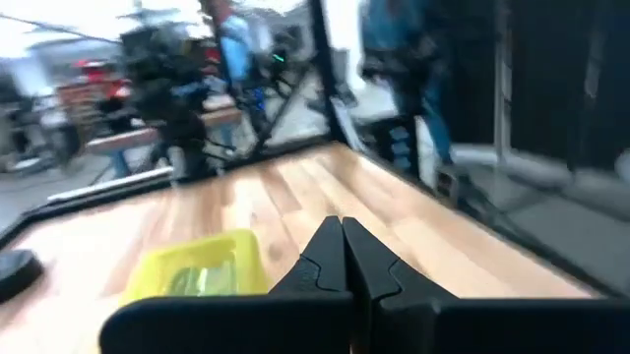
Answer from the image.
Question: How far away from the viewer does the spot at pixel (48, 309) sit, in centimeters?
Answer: 42.1 centimeters

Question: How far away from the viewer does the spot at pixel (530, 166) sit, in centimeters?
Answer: 231.9 centimeters

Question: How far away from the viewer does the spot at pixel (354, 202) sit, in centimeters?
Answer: 53.7 centimeters

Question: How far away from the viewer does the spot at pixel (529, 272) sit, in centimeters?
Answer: 32.5 centimeters

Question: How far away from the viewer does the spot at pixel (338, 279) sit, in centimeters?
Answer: 6.6 centimeters

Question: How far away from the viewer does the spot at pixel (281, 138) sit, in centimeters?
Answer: 89.0 centimeters

